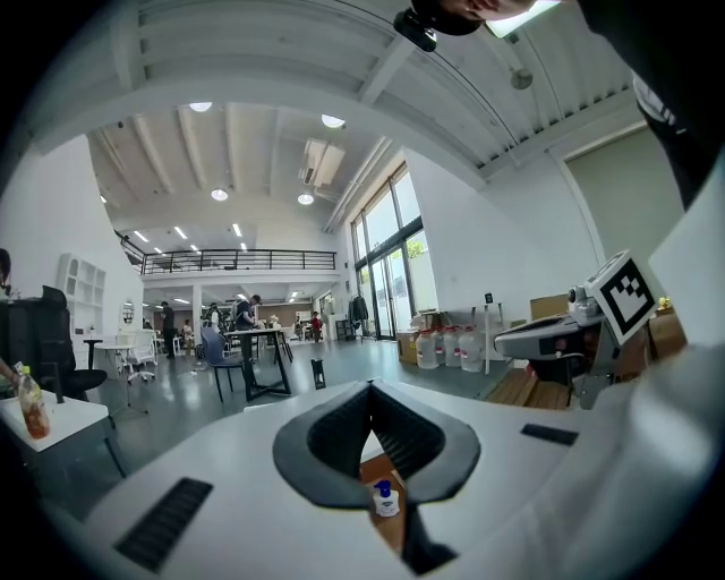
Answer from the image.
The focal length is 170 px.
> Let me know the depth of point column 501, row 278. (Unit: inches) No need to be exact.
74
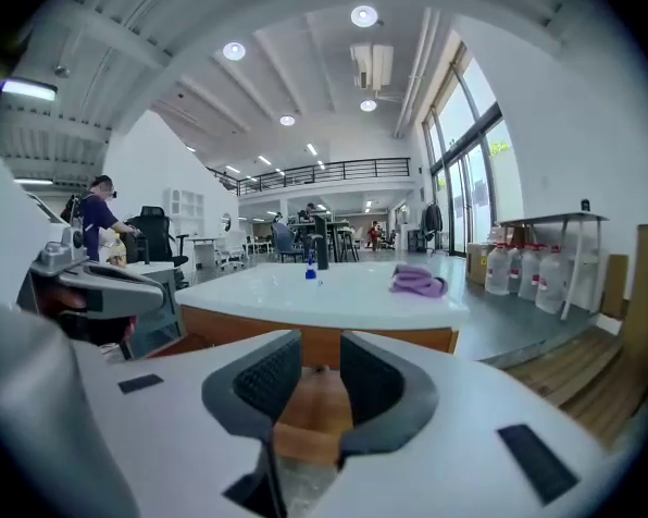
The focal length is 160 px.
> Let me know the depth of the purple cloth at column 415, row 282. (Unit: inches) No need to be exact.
11
